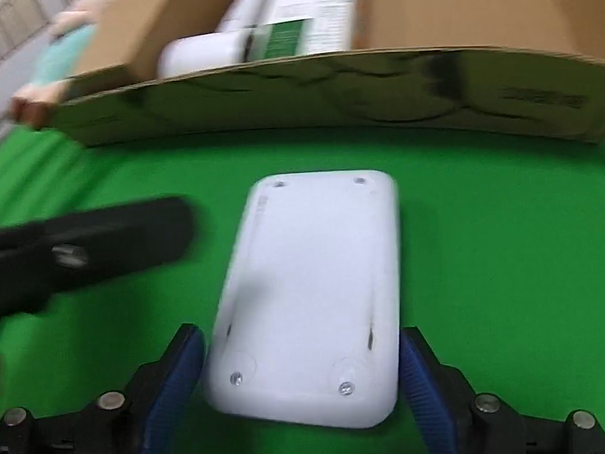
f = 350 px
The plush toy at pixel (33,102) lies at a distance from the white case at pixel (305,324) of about 10.6 inches.
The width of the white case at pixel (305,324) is 2.5 inches.
